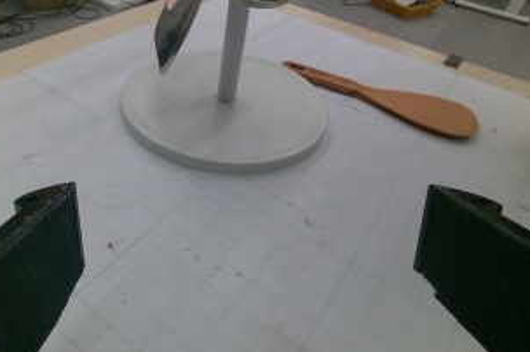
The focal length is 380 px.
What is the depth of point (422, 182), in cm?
33.6
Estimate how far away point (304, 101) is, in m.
0.39
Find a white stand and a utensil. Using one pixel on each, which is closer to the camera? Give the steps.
White stand: at (243, 124), depth ~ 35.5 cm
Utensil: at (438, 115), depth ~ 40.3 cm
Comparison: 35.5 < 40.3
Answer: white stand
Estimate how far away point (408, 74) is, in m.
0.49
